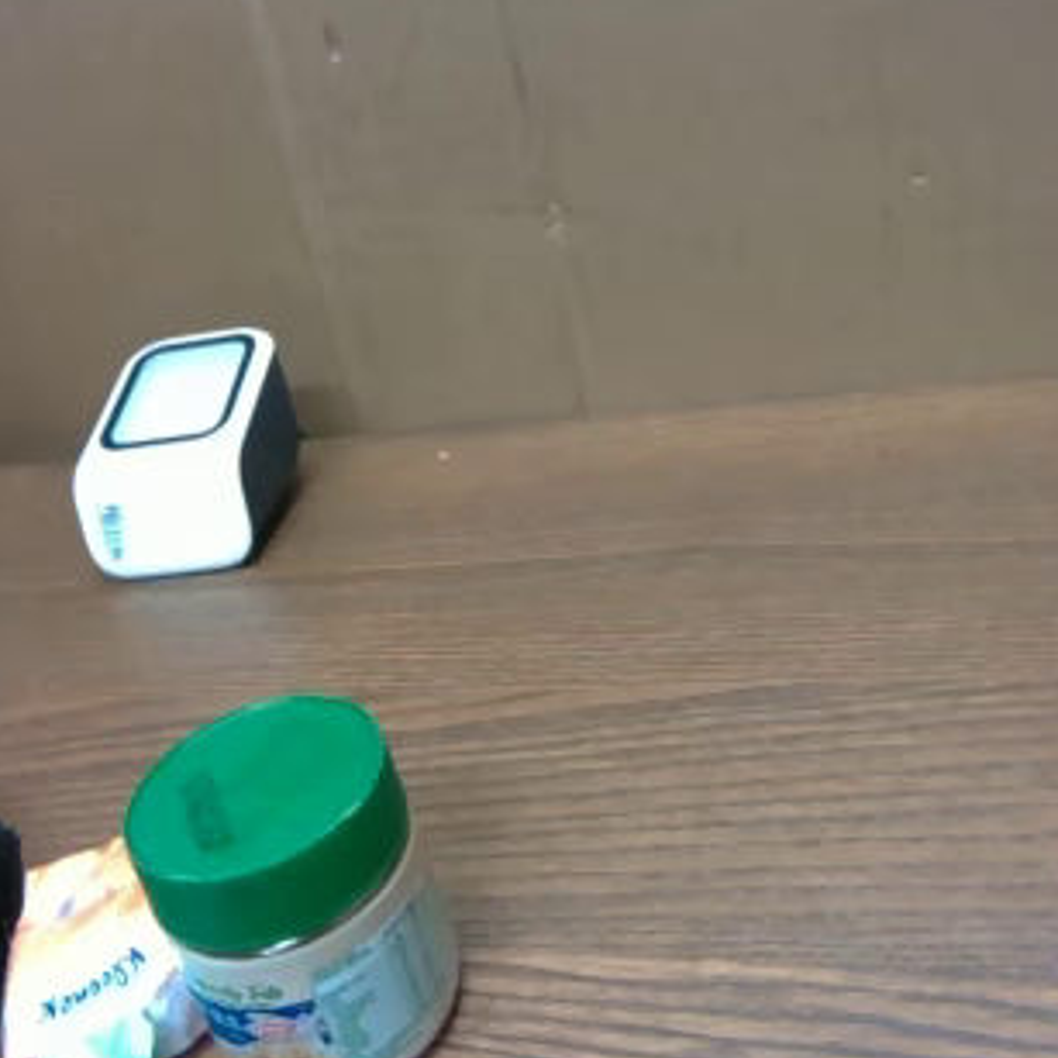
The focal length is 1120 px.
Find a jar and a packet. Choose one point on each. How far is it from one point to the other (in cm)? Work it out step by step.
Jar: at (273, 842), depth ≈ 25.4 cm
Packet: at (98, 1001), depth ≈ 29.2 cm
Offset in the image plane ≈ 8.0 cm
Depth offset = 29.2 − 25.4 = 3.8 cm
Total distance = √(offset in the image plane² + depth offset²) = √(8.0² + 3.8²) = 8.9 cm
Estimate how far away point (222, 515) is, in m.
0.549
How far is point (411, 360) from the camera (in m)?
0.672
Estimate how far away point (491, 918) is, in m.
0.330
